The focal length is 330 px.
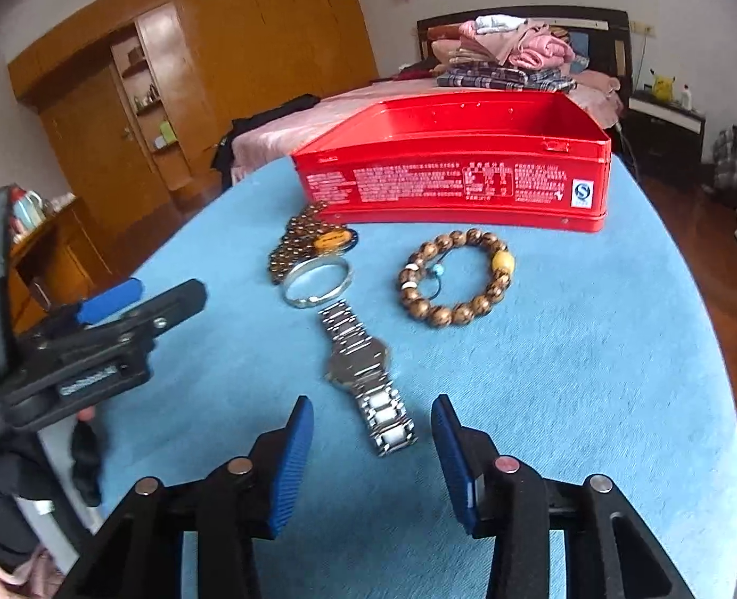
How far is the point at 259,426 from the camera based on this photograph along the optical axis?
0.143 metres

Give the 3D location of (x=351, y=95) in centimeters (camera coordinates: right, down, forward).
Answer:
(-10.5, -125.1, 172.9)

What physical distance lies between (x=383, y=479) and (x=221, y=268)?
0.775ft

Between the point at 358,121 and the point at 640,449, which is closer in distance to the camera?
the point at 640,449

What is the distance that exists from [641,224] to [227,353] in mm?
316

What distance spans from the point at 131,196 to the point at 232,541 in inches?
150.54

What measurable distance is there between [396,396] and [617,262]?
16.4 cm

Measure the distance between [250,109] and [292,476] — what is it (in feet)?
11.255

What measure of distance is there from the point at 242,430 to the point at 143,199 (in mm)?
3726

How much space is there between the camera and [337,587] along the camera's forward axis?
8.2cm

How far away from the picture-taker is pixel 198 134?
2.517m

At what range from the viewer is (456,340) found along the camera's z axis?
0.508ft

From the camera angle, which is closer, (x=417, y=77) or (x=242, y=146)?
(x=242, y=146)

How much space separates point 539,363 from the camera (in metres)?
0.132

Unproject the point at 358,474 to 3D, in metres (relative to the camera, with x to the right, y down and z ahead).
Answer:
(-0.004, 0.068, 0.116)

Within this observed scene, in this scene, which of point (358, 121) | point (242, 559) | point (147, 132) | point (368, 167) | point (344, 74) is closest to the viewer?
point (242, 559)

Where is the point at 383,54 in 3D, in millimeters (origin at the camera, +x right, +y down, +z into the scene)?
(152, -2754, 2911)

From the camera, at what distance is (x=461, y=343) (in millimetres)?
153

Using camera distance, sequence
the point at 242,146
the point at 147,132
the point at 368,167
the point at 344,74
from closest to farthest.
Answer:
the point at 368,167 → the point at 242,146 → the point at 147,132 → the point at 344,74

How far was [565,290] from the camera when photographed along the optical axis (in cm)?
15.9

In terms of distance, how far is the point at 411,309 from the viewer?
0.558 feet

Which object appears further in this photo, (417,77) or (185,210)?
(185,210)

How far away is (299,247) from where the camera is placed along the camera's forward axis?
0.769ft
